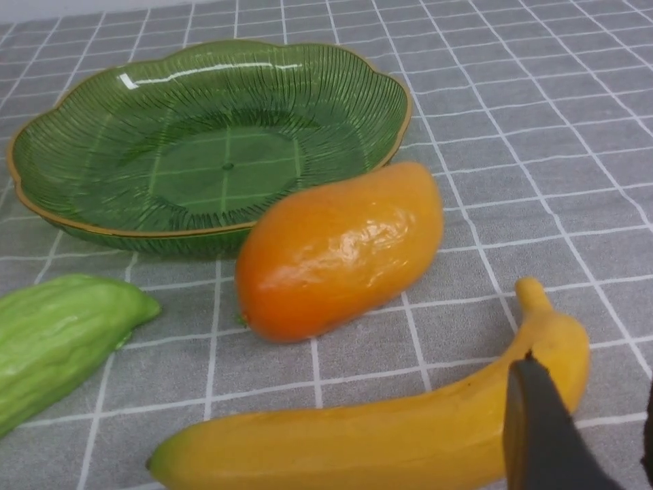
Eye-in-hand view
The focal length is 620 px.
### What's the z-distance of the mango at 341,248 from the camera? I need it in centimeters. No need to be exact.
The mango at 341,248 sits about 27 cm away.

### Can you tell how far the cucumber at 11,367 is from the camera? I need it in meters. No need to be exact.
The cucumber at 11,367 sits about 0.25 m away.

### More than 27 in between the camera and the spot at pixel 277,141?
no

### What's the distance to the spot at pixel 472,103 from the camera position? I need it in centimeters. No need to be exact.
Estimated at 46 cm.

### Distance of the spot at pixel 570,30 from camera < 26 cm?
no

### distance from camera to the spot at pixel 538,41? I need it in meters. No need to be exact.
0.53 m or so.

